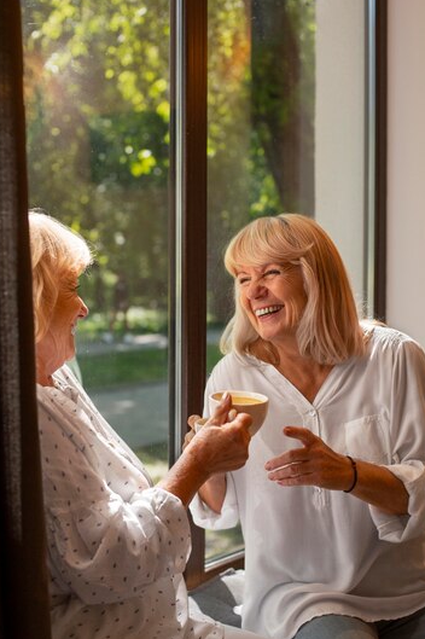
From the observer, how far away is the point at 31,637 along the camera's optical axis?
111cm

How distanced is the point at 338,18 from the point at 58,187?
153cm

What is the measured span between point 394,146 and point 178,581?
210cm

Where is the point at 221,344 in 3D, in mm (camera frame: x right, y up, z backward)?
(22, -62, -2048)

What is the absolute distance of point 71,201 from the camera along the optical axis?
2.12m

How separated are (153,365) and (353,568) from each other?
0.91m

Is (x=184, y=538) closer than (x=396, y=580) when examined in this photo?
Yes

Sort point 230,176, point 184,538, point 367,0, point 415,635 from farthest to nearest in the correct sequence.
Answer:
point 367,0 > point 230,176 > point 415,635 > point 184,538

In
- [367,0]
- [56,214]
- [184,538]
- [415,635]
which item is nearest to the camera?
[184,538]

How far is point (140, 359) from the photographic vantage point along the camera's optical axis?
2.43m

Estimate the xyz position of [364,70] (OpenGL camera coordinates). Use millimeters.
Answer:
(568, 933, -3110)

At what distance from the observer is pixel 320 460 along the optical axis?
1.61 metres

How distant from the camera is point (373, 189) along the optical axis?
313 cm

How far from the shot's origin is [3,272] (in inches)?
43.1

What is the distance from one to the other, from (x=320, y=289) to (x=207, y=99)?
783 mm

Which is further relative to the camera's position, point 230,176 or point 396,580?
point 230,176

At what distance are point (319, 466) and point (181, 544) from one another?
0.39 meters

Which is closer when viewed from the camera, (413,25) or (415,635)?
(415,635)

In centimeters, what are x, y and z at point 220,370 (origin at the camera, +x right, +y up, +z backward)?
(2, -12, -196)

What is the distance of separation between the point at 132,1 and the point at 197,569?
63.1 inches

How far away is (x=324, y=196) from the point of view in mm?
3077

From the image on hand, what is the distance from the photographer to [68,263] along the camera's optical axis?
1.40 m

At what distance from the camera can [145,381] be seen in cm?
242
